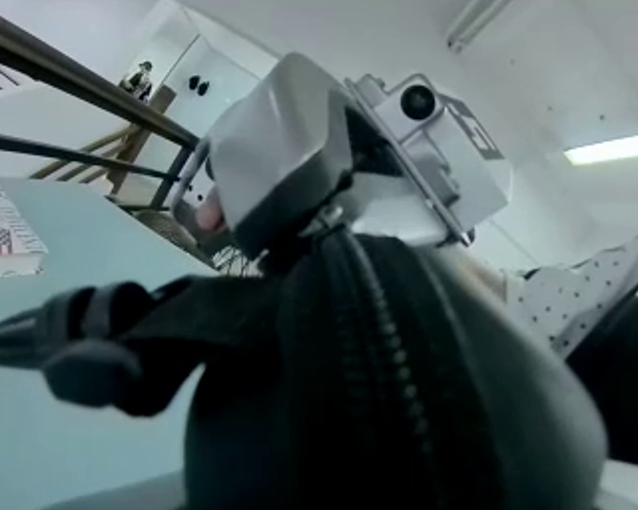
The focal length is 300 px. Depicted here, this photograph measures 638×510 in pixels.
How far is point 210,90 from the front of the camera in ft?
15.948

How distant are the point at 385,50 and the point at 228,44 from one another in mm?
2644

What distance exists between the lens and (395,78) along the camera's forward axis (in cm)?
303.6

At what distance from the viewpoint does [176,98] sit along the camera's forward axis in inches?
193.30

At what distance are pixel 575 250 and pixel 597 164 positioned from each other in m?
1.315

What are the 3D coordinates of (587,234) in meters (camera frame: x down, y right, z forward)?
(-0.415, 3.571, 3.060)

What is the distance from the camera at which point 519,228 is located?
3151 millimetres

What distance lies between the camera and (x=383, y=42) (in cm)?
296.8

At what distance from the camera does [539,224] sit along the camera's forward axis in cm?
311.3

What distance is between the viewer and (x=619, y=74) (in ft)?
5.143

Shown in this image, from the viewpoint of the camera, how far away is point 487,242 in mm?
3213

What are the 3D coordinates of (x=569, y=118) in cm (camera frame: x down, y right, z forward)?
(-160.7, 254.5, 241.2)

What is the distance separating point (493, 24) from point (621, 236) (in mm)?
2892

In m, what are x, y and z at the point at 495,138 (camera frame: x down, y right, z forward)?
(-1.430, 1.946, 3.009)

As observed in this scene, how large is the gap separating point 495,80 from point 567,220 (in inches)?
79.11

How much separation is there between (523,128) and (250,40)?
3228 mm

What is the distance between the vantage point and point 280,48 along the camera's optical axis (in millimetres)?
3114

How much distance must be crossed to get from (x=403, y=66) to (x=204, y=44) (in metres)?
3.462
